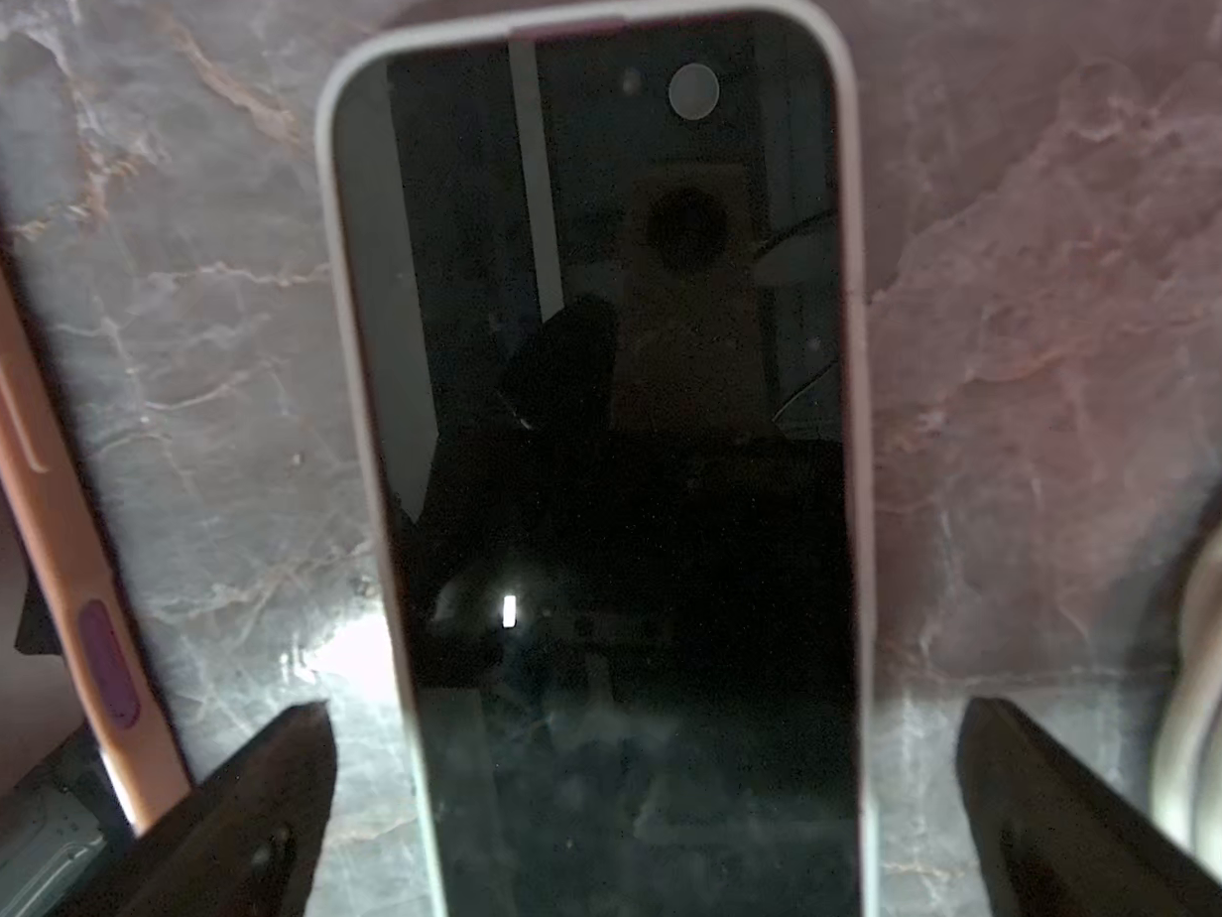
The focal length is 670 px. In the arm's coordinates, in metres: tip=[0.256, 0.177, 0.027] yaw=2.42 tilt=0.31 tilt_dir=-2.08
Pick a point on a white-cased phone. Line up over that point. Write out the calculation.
White-cased phone: at (603, 399)
Spot straight below the gripper: (645, 683)
Gap right in the picture ≈ -0.006 m
Gap up in the picture ≈ 0.044 m
Picture right, in the arm's axes = (cos(yaw), sin(yaw)) = (cos(2.42), sin(2.42)) = (-0.751, 0.661)
Picture up, in the arm's axes = (-sin(yaw), cos(yaw)) = (-0.661, -0.751)
Move = gap right * picture right + gap up * picture up = -0.006 * (-0.751, 0.661) + 0.044 * (-0.661, -0.751) = (-0.025, -0.037) m
Goal = tip + move = (0.256, 0.177) + (-0.025, -0.037) = (0.231, 0.140) m
Length of the move = sqrt((-0.025)^2 + (-0.037)^2) = 0.045 m
Already lined up (within 0.02 m)? 0.045 >= 0.02, so no
